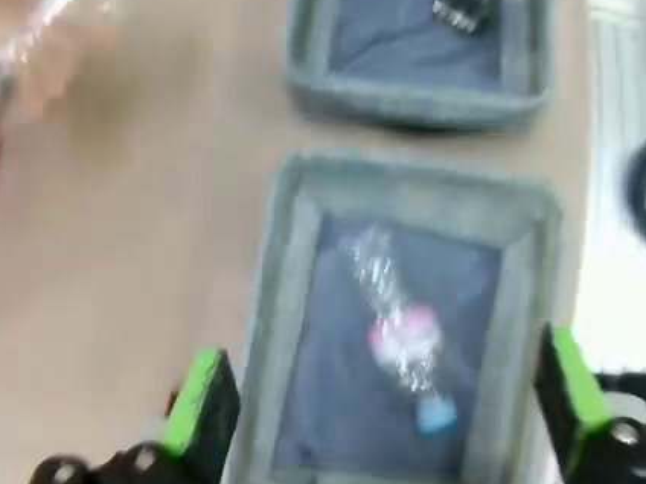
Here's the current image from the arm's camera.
Which is nearer to us in this shot, the point at 409,334 or the point at 96,143?
The point at 409,334
How far does the Plastic basket @ 288,288 lie from the point of view of this shot (millimeters)?
455 millimetres
How far into the scene is the point at 622,159, counting from the camera (millimeters)?
599 millimetres
